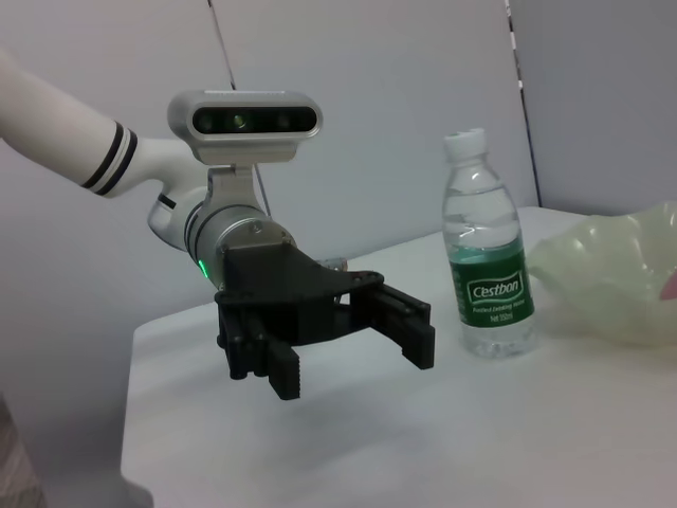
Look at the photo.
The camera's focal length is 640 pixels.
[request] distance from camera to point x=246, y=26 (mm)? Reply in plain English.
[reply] In camera coordinates, point x=246, y=26 has a depth of 838 millimeters.
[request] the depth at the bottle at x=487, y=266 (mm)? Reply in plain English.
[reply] From where the picture was taken, the bottle at x=487, y=266 is about 486 millimeters away.
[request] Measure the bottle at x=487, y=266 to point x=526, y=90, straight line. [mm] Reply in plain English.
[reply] Measured in 3D, the distance from the bottle at x=487, y=266 to point x=526, y=90 is 539 millimeters.
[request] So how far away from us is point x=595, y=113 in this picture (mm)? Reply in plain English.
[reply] From the lens, point x=595, y=113 is about 807 millimeters away.
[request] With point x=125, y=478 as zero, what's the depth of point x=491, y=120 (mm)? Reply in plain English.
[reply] The depth of point x=491, y=120 exceeds that of point x=125, y=478 by 473 millimeters.
